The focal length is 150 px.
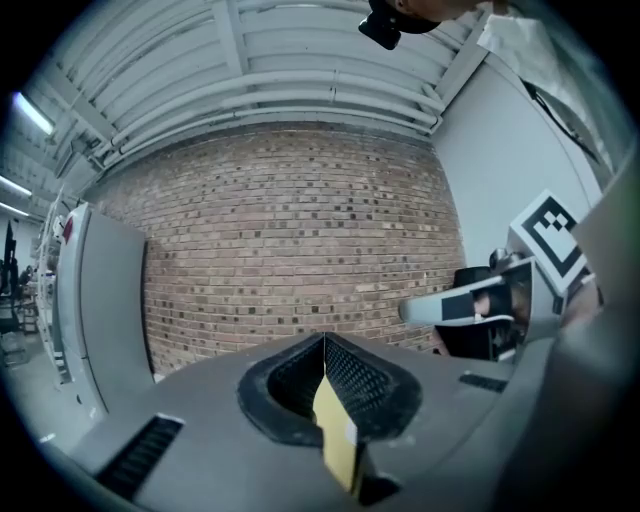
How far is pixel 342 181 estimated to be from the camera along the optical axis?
100.6cm

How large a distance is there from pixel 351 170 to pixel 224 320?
4.457 feet

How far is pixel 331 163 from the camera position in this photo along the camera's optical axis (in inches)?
40.16

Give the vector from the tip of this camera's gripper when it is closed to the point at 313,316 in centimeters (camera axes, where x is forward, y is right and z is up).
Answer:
(75.6, -6.6, -30.9)

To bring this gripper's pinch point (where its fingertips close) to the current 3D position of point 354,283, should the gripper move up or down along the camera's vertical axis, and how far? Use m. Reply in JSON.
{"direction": "down", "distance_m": 0.117}

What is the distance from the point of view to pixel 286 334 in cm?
83.2

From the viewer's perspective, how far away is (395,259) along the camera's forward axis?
96.9 cm

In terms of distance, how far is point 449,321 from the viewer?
94 mm

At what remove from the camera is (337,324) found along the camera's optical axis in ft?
2.863

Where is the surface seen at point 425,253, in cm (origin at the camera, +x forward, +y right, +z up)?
(100.2, 77.0, 2.2)

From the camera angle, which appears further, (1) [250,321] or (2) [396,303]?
(2) [396,303]

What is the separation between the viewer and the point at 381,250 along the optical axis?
0.967m

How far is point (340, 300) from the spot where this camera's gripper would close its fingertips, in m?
0.821

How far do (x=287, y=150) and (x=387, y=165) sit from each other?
0.813 metres

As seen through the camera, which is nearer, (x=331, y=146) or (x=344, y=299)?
(x=344, y=299)

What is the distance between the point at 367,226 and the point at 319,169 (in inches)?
21.30

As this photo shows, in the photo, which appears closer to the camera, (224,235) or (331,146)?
(224,235)

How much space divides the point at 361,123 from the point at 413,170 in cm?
65.7

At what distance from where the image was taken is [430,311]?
0.108 meters

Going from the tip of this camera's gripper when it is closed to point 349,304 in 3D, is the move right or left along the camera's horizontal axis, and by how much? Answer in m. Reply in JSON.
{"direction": "right", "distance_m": 0.156}

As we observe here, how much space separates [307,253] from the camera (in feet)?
2.997

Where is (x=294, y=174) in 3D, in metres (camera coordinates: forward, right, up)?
(0.976, -0.203, 0.582)

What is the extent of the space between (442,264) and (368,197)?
0.791m

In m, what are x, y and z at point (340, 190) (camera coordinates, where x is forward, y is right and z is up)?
(0.995, 0.122, 0.462)

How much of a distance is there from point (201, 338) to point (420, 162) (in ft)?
7.445
